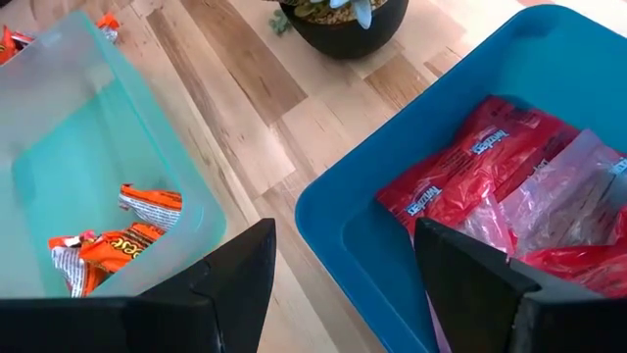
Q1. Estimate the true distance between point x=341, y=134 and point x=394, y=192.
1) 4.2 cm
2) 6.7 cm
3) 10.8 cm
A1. 2

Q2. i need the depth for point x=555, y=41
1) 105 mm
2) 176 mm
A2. 2

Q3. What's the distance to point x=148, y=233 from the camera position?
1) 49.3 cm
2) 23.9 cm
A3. 2

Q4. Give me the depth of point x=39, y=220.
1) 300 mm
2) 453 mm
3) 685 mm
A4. 1

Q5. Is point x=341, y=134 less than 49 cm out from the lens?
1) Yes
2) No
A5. 1

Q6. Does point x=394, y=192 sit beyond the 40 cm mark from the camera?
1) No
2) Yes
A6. 1

